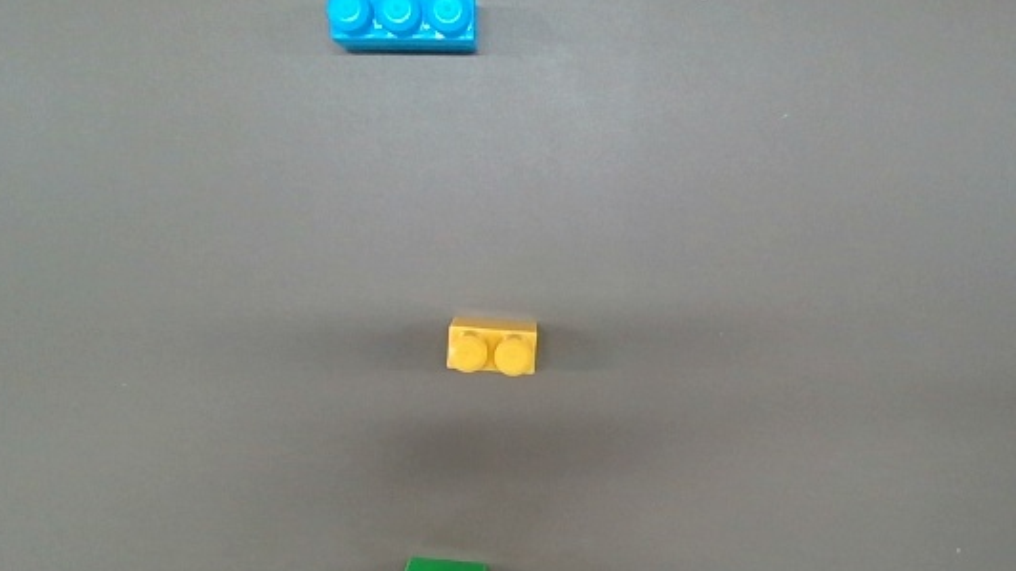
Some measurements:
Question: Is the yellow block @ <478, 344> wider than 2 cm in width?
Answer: yes

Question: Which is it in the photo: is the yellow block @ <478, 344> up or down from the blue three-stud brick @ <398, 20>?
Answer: down

